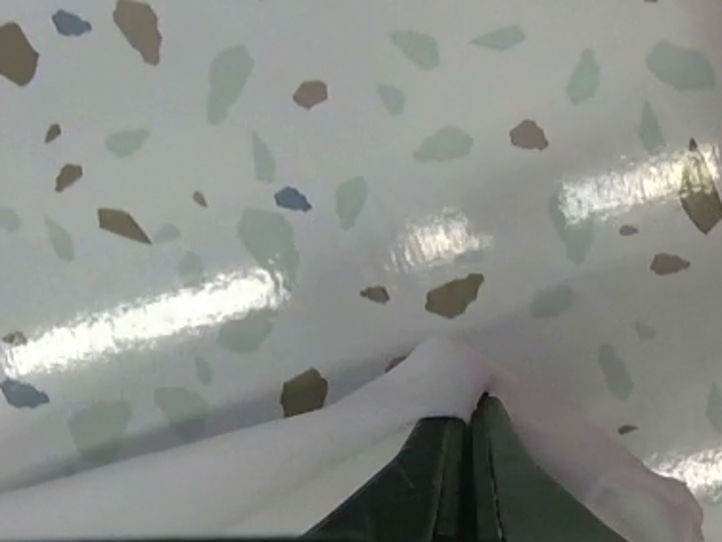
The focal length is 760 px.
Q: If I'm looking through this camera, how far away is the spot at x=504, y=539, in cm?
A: 7.7cm
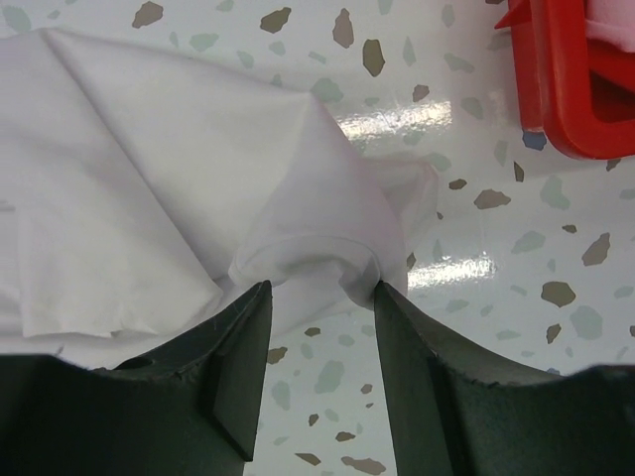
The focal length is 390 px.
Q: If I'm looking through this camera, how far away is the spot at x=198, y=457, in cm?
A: 7.0cm
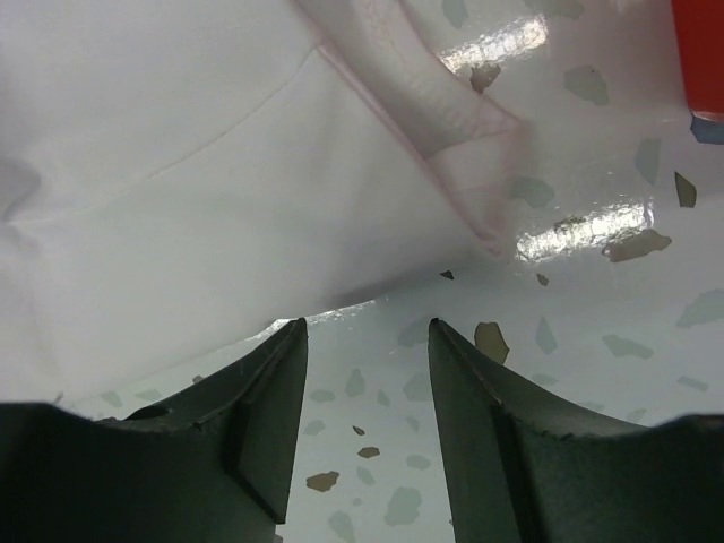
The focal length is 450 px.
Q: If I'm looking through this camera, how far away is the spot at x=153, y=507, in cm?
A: 5.3cm
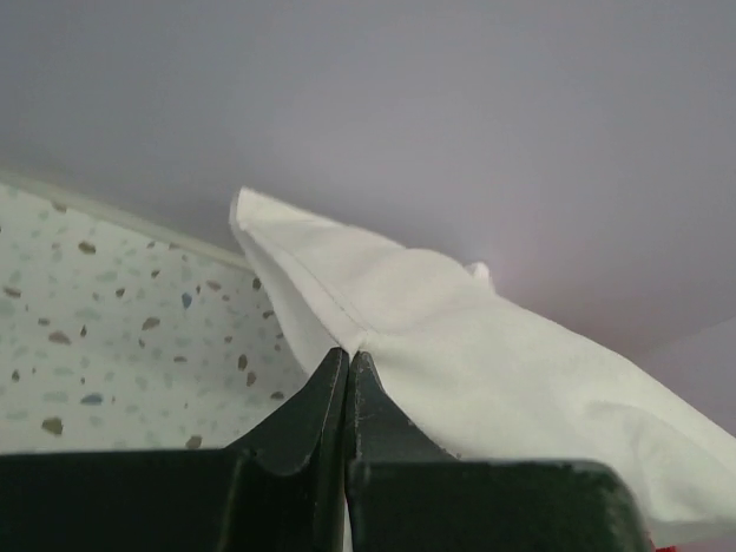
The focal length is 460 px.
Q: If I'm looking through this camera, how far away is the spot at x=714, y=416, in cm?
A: 79.6cm
